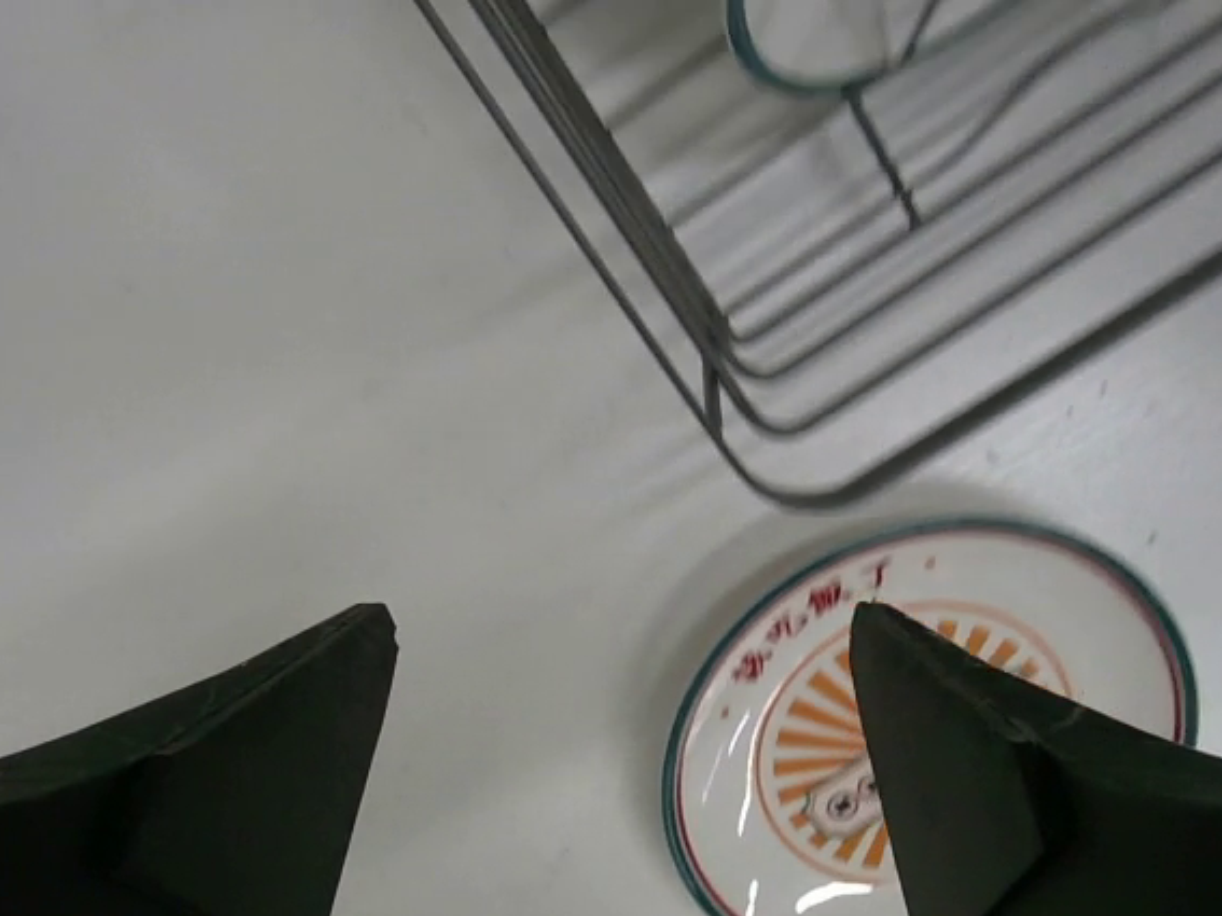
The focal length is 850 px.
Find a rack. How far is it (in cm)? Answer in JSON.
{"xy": [841, 238], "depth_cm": 26.3}
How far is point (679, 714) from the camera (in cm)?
29.8
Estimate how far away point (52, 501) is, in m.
0.271
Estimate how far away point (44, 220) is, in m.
0.244
